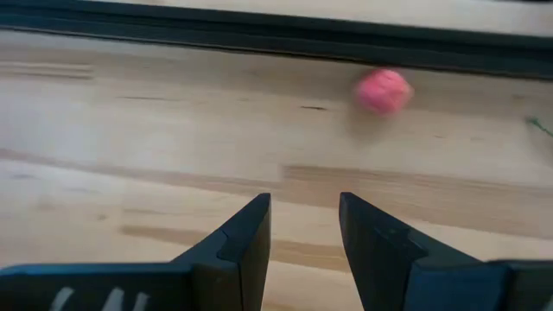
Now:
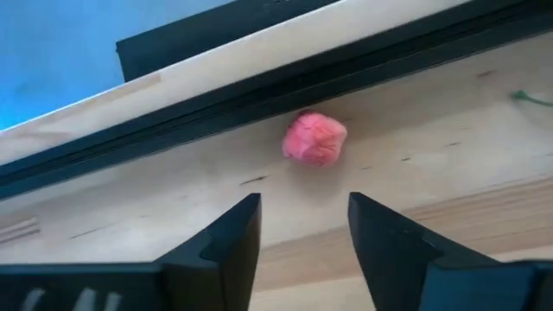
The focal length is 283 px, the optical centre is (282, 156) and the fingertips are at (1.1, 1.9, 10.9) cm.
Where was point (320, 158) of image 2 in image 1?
[386, 107]
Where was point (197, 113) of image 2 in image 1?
[302, 31]
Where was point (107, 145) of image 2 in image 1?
[197, 24]
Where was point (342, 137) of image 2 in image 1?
[407, 98]
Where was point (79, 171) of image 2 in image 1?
[155, 38]
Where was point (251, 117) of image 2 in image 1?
[344, 53]
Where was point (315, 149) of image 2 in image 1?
[387, 97]
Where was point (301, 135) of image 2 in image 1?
[381, 81]
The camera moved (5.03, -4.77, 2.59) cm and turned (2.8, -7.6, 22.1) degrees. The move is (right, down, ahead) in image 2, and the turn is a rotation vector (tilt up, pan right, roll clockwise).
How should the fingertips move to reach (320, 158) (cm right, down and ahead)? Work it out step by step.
Match in image 1: (386, 107)
Lens distortion: small
Without the rotation = (386, 107) rotated by (-2.8, 7.6, -22.1) degrees = (403, 74)
Shift in y = 74 - 158 = -84 px
Pixels from centre = 74 - 156 = -82 px
Depth = (focal length * move down - pixels from centre * move ahead) / shift = (283 * (-4.77) - (-82) * 2.59) / (-84) = (-1349.91 - (-212.38)) / (-84) = -1137.53 / (-84) = 13.5 cm
Right of the camera = (x - centre x) * depth / focal length = (320 - 282) * 13.5 / 283 = 1.8 cm
Down from the camera = (y - centre y) * depth / focal length = (158 - 156) * 13.5 / 283 = 0.1 cm
Offset = (right, down, depth) - fingertips = (1.8, 0.1, 13.5) - (1.1, 1.9, 10.9) = (0.7, -1.8, 2.6) cm
Is that point where the fingertips would close? no
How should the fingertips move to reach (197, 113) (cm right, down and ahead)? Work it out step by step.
Match in image 1: (302, 31)
Lens distortion: small
Without the rotation = (302, 31) rotated by (-2.8, 7.6, -22.1) degrees = (293, 41)
Shift in x = 293 - 197 = 96 px
Pixels from centre = 293 - 282 = 11 px
Depth = (focal length * move right - pixels from centre * move ahead) / shift = (283 * 5.03 - 11 * 2.59) / 96 = (1423.49 - 28.49) / 96 = 1395 / 96 = 14.5 cm
Right of the camera = (x - centre x) * depth / focal length = (197 - 282) * 14.5 / 283 = -4.4 cm
Down from the camera = (y - centre y) * depth / focal length = (113 - 156) * 14.5 / 283 = -2.2 cm
Offset = (right, down, depth) - fingertips = (-4.4, -2.2, 14.5) - (1.1, 1.9, 10.9) = (-5.5, -4.1, 3.6) cm
Is that point where the fingertips would close? no
